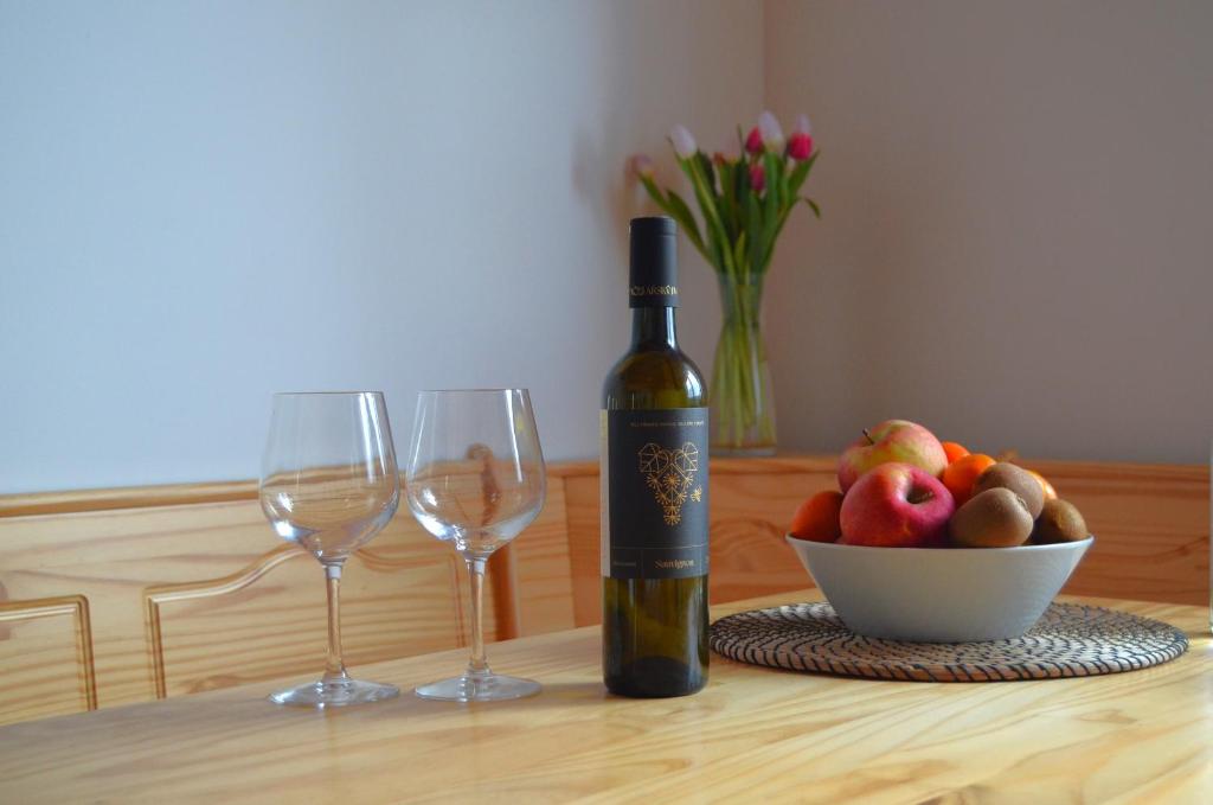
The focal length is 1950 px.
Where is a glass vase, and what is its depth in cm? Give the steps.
Location: (743, 374)
Endpoints: (738, 278), (745, 454)
Size in pixels = sqrt((745 - 738)**2 + (454 - 278)**2) = 176 px
Real size ~ 22.8 cm
Distance from the camera = focal length * real size / size in pixels = 1950 * 22.8 / 176 = 252.6 cm
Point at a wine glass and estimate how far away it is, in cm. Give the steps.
Location: (332, 505)
Endpoints: (329, 394), (334, 704)
Size in pixels = sqrt((334 - 329)**2 + (704 - 394)**2) = 310 px
Real size ~ 20.4 cm
Distance from the camera = focal length * real size / size in pixels = 1950 * 20.4 / 310 = 128.3 cm
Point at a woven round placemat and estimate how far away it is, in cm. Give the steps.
Location: (950, 660)
Endpoints: (710, 643), (1186, 650)
Size in pixels = sqrt((1186 - 710)**2 + (650 - 643)**2) = 476 px
Real size ~ 34.4 cm
Distance from the camera = focal length * real size / size in pixels = 1950 * 34.4 / 476 = 140.9 cm
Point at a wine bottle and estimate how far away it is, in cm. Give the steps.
Location: (655, 490)
Endpoints: (655, 219), (655, 694)
Size in pixels = 694 - 219 = 475 px
Real size ~ 30.7 cm
Distance from the camera = focal length * real size / size in pixels = 1950 * 30.7 / 475 = 126.0 cm
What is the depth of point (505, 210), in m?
2.383
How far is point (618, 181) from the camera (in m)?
2.559
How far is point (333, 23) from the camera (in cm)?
217.3
